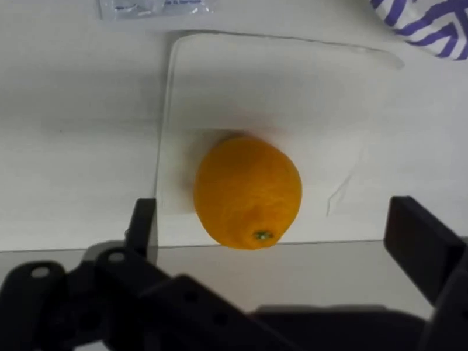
Determine the physical width of the orange at (248, 192). Measure in meters. No need to be exact. Just the number. 0.06
Estimate how far from the lens the orange at (248, 192) is. Measure in meters. No need to be exact. Just the number. 0.22
